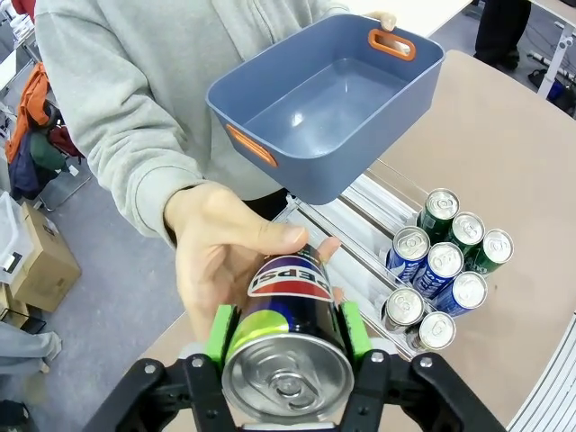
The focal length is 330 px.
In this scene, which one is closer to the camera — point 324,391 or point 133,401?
point 133,401

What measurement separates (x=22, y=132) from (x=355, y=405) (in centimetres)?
237.2

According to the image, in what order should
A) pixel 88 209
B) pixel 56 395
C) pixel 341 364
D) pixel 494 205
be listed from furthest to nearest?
pixel 88 209, pixel 56 395, pixel 494 205, pixel 341 364

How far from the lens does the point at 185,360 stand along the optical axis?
10.3 centimetres

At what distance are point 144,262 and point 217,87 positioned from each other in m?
1.527

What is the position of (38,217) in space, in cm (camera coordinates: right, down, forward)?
(-164.9, -1.5, 168.2)

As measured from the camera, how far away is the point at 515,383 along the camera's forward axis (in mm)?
416

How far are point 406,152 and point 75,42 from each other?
2.080 feet

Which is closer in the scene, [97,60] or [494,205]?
[97,60]

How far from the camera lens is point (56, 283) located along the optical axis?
157.1cm

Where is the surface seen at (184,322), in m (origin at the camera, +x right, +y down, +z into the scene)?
(-0.200, 0.199, 0.582)

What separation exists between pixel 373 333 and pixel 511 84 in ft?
2.466

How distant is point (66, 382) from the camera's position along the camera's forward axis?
1413mm

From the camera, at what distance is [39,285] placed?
57.64 inches

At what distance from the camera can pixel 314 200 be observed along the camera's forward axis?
36.4 cm

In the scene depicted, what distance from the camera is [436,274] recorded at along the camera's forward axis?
0.399m

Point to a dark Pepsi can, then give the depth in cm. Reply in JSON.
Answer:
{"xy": [288, 337], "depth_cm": 10.4}

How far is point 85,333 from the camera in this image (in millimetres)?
1535
